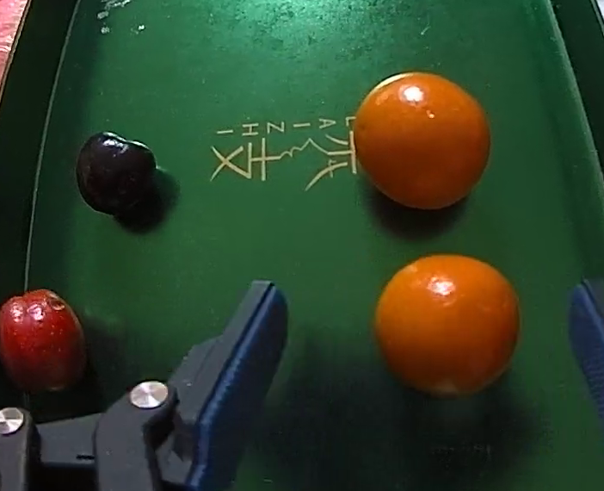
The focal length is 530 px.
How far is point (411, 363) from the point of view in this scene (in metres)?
0.130

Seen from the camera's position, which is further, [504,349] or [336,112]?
[336,112]

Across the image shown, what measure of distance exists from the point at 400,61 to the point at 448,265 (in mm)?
89

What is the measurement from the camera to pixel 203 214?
0.179 m

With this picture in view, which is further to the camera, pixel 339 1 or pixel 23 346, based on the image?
pixel 339 1

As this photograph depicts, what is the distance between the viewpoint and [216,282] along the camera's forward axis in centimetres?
17.2

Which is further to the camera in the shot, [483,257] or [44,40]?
[44,40]

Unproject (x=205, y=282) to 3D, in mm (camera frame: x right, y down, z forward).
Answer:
(-32, 12, 173)

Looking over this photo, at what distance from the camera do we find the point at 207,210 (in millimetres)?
179

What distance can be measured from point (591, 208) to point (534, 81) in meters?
0.053

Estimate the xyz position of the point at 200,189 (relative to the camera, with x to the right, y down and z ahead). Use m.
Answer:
(-0.035, -0.018, 0.182)

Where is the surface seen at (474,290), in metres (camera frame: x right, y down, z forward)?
(0.043, 0.012, 0.128)

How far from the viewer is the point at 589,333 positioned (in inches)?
3.77

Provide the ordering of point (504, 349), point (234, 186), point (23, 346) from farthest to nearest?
1. point (234, 186)
2. point (23, 346)
3. point (504, 349)

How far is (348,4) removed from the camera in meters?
0.194

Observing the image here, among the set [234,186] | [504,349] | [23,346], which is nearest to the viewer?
[504,349]

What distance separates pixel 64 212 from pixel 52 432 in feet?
0.390

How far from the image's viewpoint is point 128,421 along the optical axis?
8.2 cm

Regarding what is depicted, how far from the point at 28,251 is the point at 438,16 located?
183 mm

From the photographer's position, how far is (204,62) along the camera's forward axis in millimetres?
195

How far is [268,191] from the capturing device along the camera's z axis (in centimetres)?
17.8

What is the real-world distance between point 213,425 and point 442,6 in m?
0.176

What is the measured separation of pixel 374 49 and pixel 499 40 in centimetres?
4.9
